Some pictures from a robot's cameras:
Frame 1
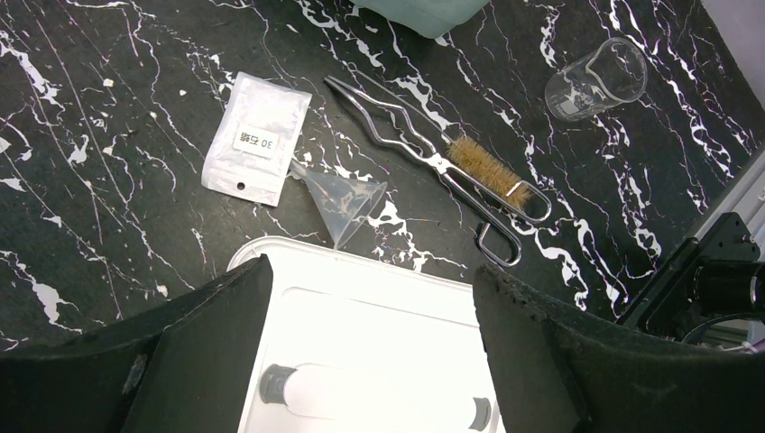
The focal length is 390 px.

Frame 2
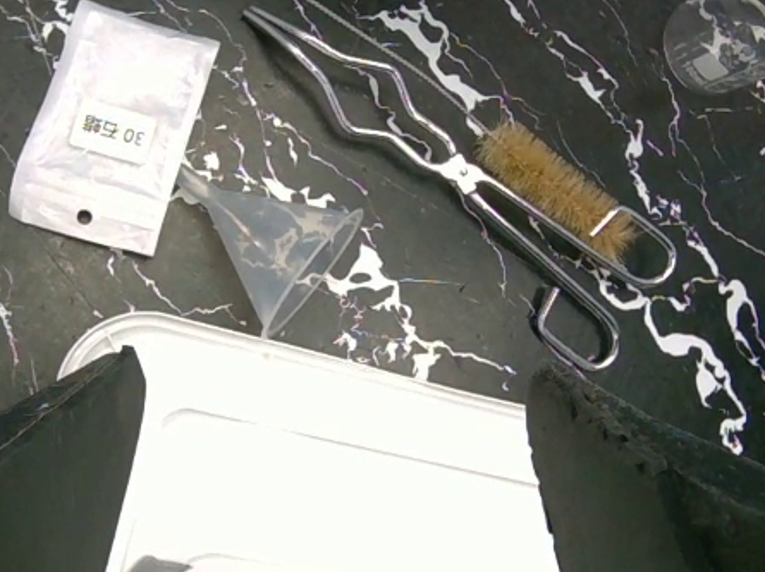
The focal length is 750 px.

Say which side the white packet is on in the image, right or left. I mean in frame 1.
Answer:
left
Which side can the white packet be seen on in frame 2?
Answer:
left
